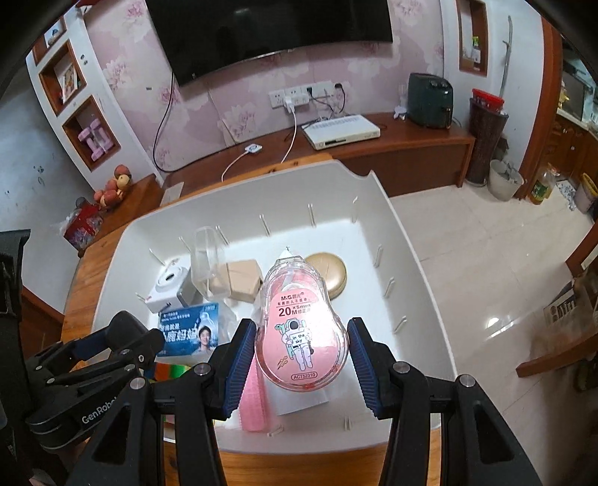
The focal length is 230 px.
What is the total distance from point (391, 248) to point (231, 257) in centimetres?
19.3

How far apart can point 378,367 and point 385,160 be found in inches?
41.77

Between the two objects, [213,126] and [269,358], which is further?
[213,126]

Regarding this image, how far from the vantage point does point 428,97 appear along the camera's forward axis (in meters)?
0.79

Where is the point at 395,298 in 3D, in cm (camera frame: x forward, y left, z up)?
(19.4, -8.3, -3.0)

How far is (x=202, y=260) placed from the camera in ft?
0.65

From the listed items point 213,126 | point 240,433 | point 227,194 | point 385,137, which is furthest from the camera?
point 213,126

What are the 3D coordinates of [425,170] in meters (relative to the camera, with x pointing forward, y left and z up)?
(1.022, -0.645, 0.493)

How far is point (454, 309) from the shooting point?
2.579ft

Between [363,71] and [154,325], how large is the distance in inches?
53.26

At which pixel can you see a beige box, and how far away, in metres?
[241,280], 0.235 metres

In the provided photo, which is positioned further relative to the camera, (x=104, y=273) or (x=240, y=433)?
(x=104, y=273)

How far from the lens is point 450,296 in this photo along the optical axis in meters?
0.82

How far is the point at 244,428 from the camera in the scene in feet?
0.50

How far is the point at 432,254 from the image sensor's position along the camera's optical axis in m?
0.94

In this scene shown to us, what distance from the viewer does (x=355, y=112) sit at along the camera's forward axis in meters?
1.07

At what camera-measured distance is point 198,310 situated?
21.3 cm

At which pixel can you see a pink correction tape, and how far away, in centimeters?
(301, 336), 10.7 centimeters

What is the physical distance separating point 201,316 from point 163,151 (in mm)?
1258

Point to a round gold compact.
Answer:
[329, 274]
